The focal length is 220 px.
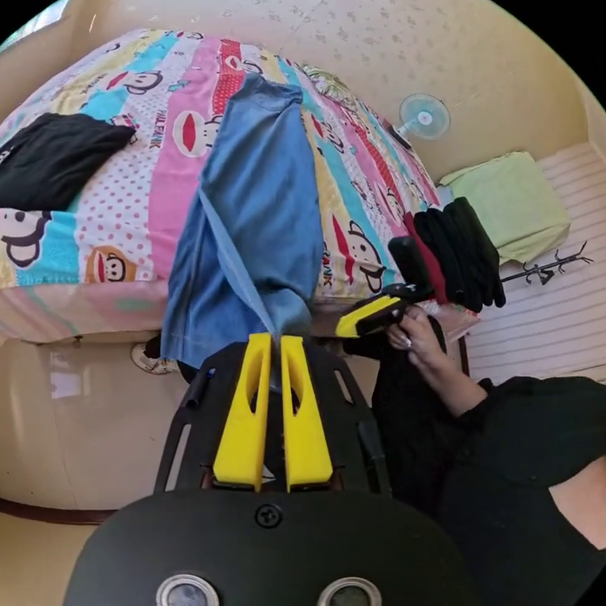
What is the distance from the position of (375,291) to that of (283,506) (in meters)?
0.546

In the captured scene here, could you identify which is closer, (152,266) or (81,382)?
(152,266)

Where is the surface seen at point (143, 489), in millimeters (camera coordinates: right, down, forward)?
(-608, 698, 520)

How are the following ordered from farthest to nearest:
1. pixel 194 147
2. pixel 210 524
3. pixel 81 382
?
pixel 81 382, pixel 194 147, pixel 210 524

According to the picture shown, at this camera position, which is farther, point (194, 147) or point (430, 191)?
point (430, 191)

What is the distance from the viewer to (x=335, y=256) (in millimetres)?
472

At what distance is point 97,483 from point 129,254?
0.918 metres

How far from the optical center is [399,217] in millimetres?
798

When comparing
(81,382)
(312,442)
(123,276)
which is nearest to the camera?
(312,442)

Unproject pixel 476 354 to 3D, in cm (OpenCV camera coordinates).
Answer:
(230.0, 56.3, 243.2)

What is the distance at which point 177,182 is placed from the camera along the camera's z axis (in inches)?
12.81

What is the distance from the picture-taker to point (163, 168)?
12.65 inches

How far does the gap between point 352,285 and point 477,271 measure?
538mm

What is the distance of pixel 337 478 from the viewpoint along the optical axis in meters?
0.055

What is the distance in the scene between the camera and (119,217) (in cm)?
24.7

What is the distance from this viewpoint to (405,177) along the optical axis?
3.540ft

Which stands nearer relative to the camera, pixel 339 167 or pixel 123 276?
pixel 123 276

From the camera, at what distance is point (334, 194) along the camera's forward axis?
1.884 ft

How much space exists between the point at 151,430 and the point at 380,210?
114.6 centimetres

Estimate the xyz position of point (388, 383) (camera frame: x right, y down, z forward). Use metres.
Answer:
(0.253, 0.222, 0.600)

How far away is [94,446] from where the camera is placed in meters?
0.477

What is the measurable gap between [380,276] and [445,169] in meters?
2.313

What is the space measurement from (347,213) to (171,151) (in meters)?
0.432
